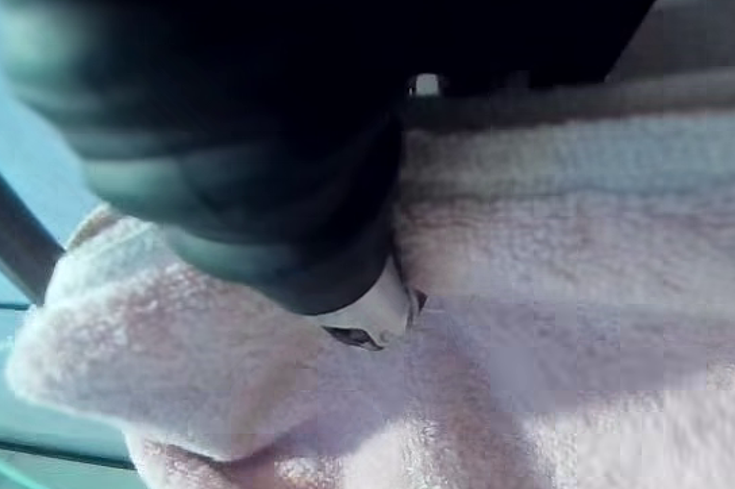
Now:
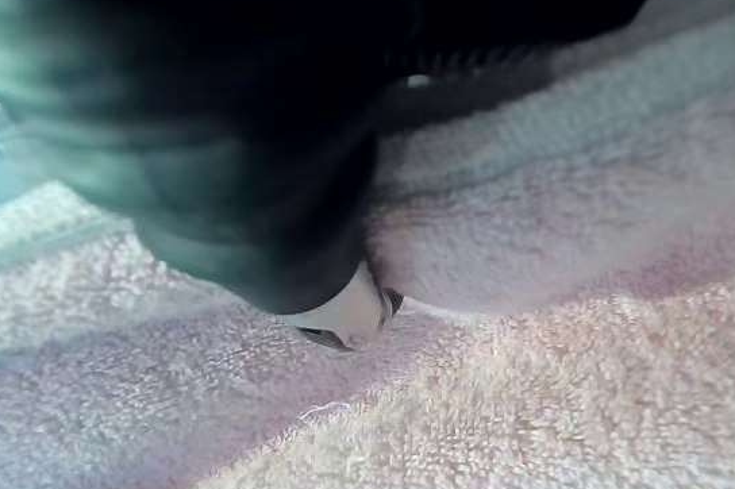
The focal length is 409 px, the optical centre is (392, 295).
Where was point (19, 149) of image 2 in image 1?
out of view
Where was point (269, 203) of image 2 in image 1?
on the gripper
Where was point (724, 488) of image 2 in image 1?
out of view
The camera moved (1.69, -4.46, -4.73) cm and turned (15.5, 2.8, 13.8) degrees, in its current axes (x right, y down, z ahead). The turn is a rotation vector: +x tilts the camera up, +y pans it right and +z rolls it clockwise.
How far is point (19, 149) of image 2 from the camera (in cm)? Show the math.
Same point in image 1: out of view, so can't triangulate
Depth ≈ 10.5 cm
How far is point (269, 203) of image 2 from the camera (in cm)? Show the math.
Same point in image 1: it moves with the camera, so can't triangulate
Depth ≈ 6.3 cm
